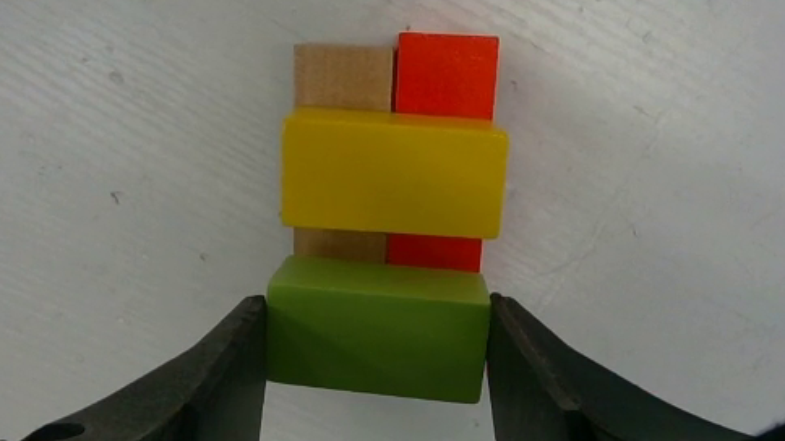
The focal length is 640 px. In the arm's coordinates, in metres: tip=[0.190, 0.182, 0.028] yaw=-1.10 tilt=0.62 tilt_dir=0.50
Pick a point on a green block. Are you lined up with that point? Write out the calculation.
Green block: pixel (377, 331)
Spot straight below the gripper: (383, 296)
Offset right in the picture: about -0.001 m
Offset up in the picture: about -0.005 m
Picture right, in the arm's axes = (cos(yaw), sin(yaw)) = (cos(-1.10), sin(-1.10)) = (0.454, -0.891)
Picture up, in the arm's axes = (-sin(yaw), cos(yaw)) = (0.891, 0.454)
Move = offset right * picture right + offset up * picture up = -0.001 * (0.454, -0.891) + (-0.005) * (0.891, 0.454) = (-0.005, -0.001) m
New position = tip + move = (0.190, 0.182) + (-0.005, -0.001) = (0.185, 0.181) m
Length of the move = sqrt((-0.005)^2 + (-0.001)^2) = 0.005 m
Lined up (within 0.02 m)? 0.005 < 0.02, so yes
